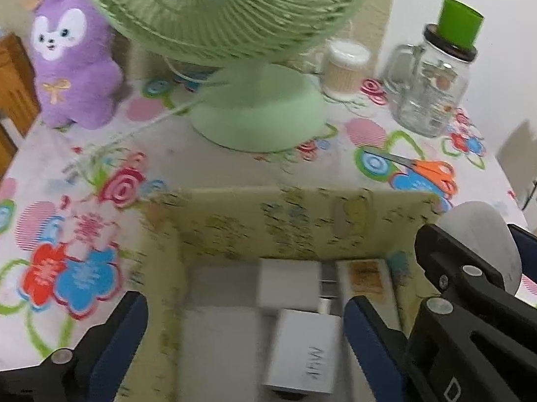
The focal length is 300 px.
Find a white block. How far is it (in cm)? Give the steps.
Position in the image: (287, 283)
Endpoints: (258, 284), (319, 288)
Size in pixels = √((319 − 258)² + (288 − 284)²) = 61 px
Physical size ≈ 4.5 cm
Depth = focal length × physical size ÷ size in pixels = 300 × 4.5 ÷ 61 = 22.1 cm
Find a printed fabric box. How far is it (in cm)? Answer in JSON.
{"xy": [189, 227], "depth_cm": 20.1}
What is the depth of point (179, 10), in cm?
16.7
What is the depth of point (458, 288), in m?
0.071
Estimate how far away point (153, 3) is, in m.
0.164
